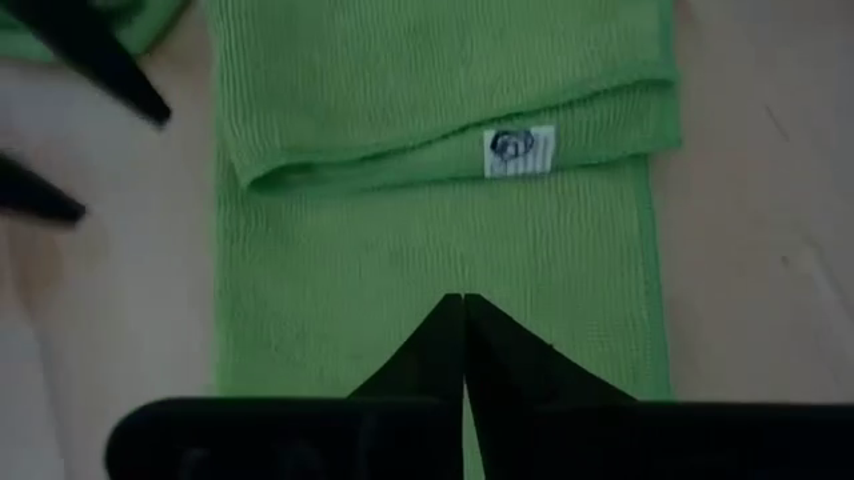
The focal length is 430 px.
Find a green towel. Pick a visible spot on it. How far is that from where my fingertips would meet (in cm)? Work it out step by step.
Where the fingertips would meet: pixel (470, 318), depth ~ 11.0 cm
Green towel: pixel (378, 91), depth ~ 15.6 cm
Forward = object depth - fingertip depth = 15.6 - 11.0 = 4.6 cm
Right of the fingertips ~ -2.9 cm
Down from the fingertips ~ -7.4 cm
Straight-line distance = sqrt(forward**2 + right**2 + down**2) = sqrt(4.6**2 + (-2.9)**2 + (-7.4)**2) = 9.2 cm
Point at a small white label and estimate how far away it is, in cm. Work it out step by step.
Position in the image: (517, 148)
Opposite edges: (484, 154), (553, 148)
Size in the image = sqrt((553 - 484)**2 + (154 - 148)**2) = 69 px
True size ~ 2.2 cm
Depth = focal length * true size / size in the image = 430 * 2.2 / 69 = 13.7 cm
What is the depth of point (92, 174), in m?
0.179
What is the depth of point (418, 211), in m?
0.152
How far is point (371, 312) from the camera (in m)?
0.151
